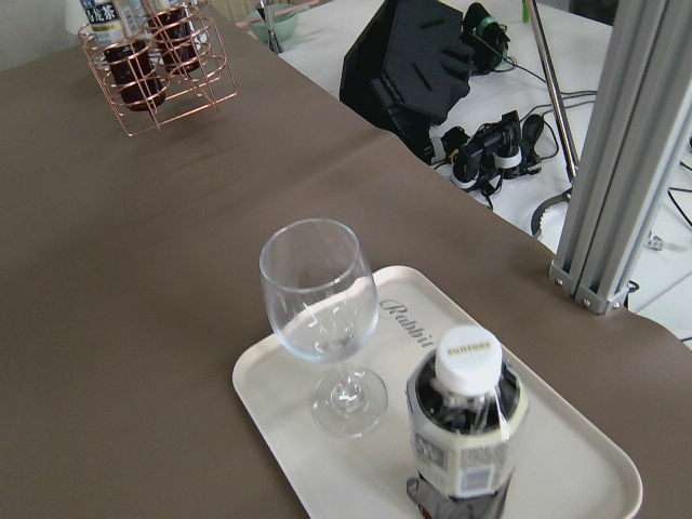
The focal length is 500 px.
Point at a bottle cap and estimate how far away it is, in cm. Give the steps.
Position in the image: (469, 351)
Endpoints: (465, 396), (471, 325)
Size in pixels = √((471 - 465)² + (396 - 325)²) = 71 px
Real size ≈ 4.0 cm
Depth = focal length · real size / size in pixels = 500 · 4.0 / 71 = 28.2 cm
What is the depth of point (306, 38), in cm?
134.5
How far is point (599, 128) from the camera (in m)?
0.360
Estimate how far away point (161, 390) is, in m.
0.492
